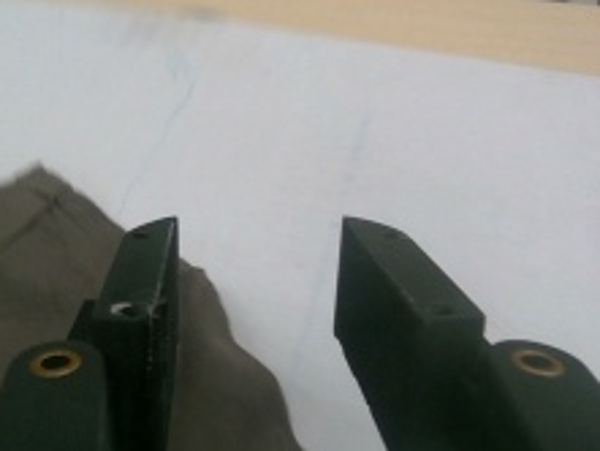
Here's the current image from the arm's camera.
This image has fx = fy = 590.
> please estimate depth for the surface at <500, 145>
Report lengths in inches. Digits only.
8.9
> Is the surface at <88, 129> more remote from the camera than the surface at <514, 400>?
Yes.
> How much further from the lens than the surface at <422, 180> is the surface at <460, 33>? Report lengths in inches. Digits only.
2.5
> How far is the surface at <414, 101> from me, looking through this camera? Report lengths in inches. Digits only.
9.5
